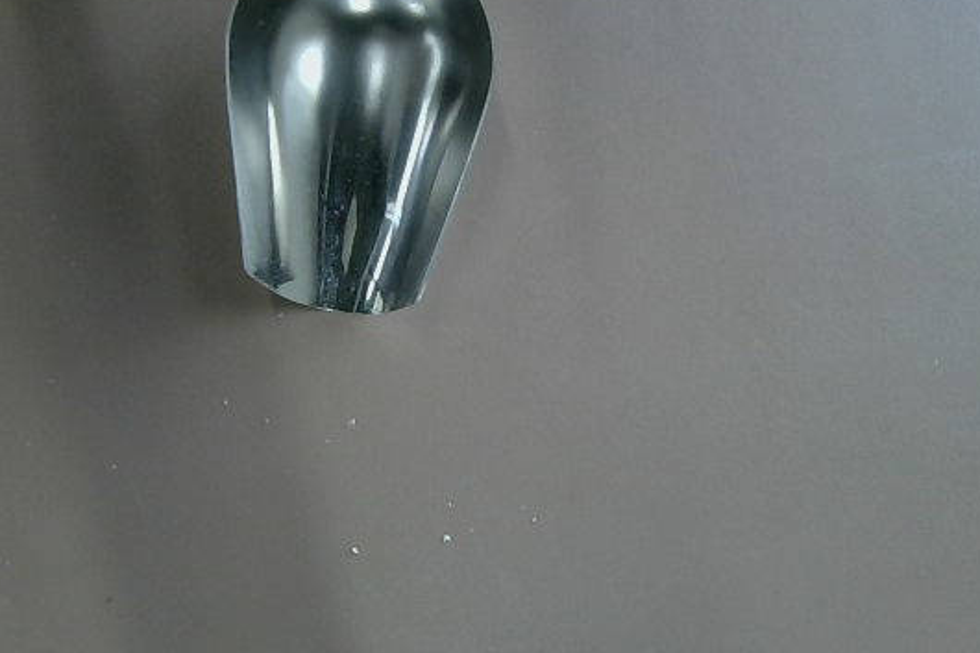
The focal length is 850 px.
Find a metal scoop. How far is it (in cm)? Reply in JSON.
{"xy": [359, 119], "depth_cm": 32.4}
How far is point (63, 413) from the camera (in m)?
0.354
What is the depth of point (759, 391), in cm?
36.2
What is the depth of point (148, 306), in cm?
35.2
